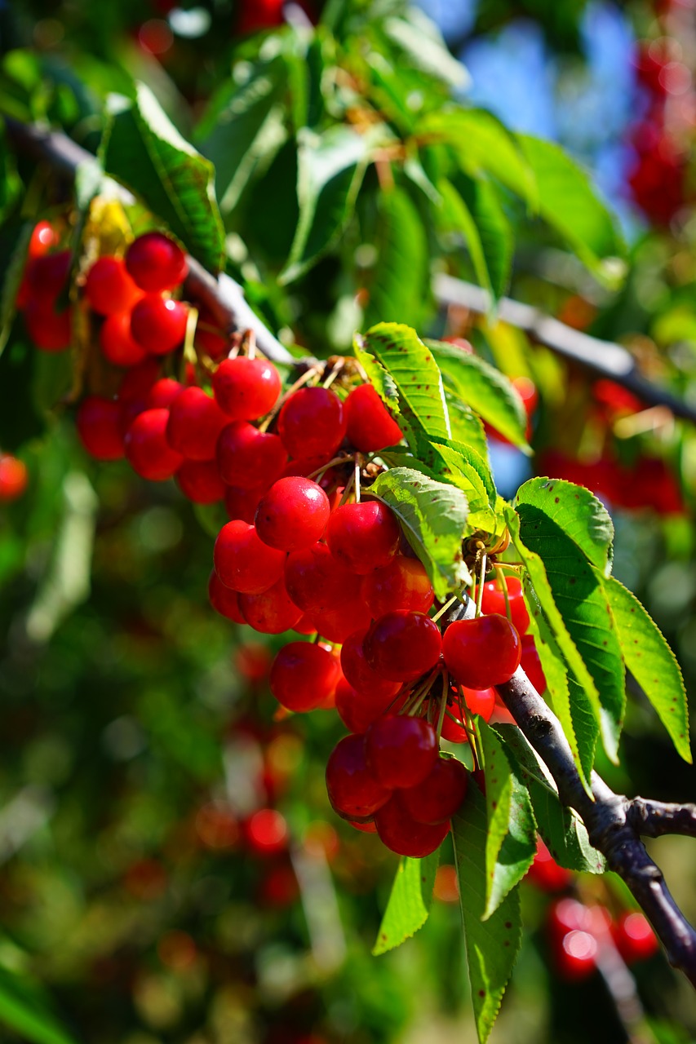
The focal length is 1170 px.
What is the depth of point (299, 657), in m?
0.313
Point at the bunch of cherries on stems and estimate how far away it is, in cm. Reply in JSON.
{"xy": [297, 536], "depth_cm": 28.8}
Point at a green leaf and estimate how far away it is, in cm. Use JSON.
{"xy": [578, 587], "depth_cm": 26.5}
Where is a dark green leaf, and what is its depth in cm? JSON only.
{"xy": [408, 902], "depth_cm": 31.1}
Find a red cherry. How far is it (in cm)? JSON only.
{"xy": [353, 781], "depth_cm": 28.9}
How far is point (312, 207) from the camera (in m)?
0.416
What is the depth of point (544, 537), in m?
0.276
